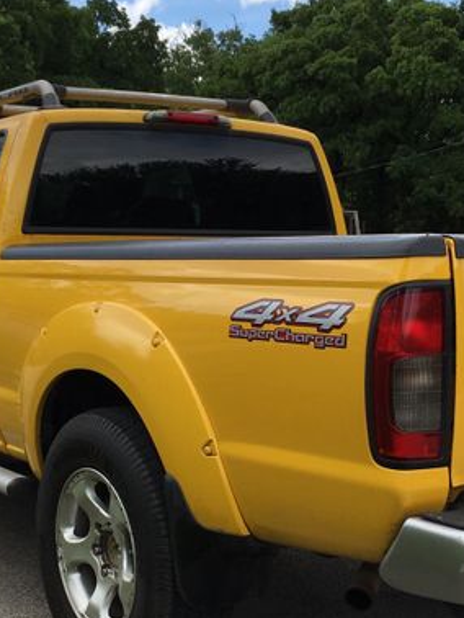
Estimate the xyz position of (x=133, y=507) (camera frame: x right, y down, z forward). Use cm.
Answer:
(-30, 60, 308)

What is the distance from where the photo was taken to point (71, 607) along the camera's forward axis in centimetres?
339

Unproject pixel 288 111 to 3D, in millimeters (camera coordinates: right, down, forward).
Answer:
(2221, -7851, 41802)

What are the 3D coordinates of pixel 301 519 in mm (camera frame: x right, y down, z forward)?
(180, 547, 2663)

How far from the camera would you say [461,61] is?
40.7 meters

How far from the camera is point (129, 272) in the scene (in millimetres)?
3221

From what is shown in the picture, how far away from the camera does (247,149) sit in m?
4.66

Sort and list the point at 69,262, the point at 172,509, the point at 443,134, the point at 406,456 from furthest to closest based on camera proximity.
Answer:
the point at 443,134, the point at 69,262, the point at 172,509, the point at 406,456

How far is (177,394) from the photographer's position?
2940mm

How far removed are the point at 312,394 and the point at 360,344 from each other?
205 mm

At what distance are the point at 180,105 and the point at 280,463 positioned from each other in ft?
8.93

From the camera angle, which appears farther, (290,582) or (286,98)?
(286,98)

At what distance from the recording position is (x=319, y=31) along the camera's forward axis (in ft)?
137

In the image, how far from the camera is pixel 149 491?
9.96ft

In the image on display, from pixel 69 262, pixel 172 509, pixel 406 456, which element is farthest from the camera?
pixel 69 262

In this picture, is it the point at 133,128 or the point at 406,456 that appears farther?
the point at 133,128

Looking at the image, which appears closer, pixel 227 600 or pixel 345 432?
pixel 345 432

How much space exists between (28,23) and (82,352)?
3906 centimetres

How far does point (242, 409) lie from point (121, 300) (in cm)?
68

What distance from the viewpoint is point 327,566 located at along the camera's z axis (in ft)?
15.5

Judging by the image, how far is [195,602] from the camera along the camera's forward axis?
2.98 metres

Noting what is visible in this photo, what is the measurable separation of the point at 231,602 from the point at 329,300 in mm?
1074

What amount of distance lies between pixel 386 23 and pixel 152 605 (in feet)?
136
